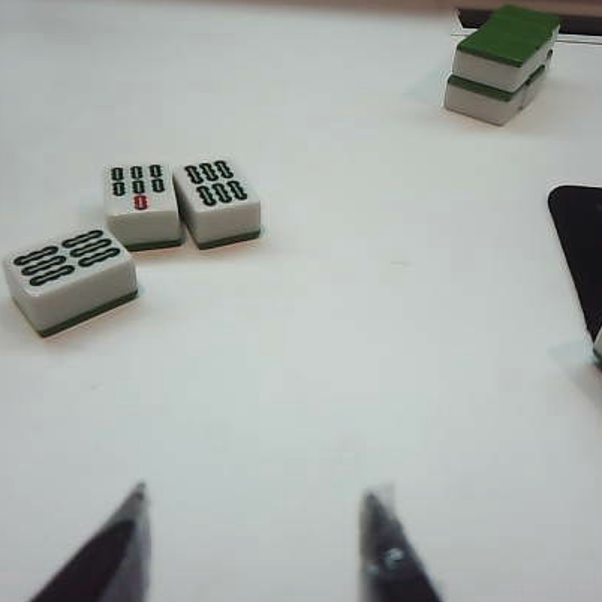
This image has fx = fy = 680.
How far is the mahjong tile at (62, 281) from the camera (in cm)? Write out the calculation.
True size ≈ 5.1 cm
Edges: (13, 300), (131, 256)
Apparent size = sqrt((131 - 13)^2 + (300 - 256)^2) = 126 px
Distance from the camera = focal length * true size / apparent size = 680 * 5.1 / 126 = 27.5 cm
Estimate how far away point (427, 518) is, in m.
0.226
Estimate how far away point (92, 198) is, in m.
0.369
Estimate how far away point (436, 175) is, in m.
0.404
